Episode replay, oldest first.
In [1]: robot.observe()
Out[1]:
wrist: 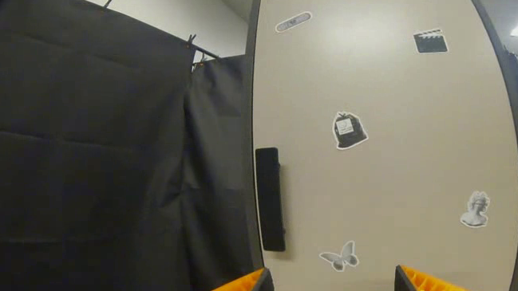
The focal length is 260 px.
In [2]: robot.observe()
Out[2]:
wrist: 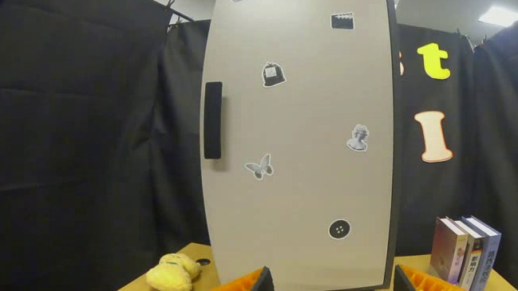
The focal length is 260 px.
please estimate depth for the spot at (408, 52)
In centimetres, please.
~129.9 cm
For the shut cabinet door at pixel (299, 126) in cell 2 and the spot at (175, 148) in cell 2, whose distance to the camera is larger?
The spot at (175, 148) in cell 2
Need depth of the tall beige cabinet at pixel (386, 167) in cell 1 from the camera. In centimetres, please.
~26.6 cm
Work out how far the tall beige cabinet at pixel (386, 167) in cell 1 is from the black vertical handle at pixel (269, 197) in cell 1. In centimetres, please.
~14.5 cm
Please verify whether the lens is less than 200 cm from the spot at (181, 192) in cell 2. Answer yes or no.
Yes
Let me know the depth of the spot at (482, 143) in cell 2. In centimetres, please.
~96.8 cm
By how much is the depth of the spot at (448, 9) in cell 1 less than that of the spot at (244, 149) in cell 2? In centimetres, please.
17.6 cm
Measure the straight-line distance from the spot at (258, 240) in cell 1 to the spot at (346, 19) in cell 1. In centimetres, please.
~36.8 cm
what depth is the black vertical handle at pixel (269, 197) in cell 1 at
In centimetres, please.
~30.9 cm
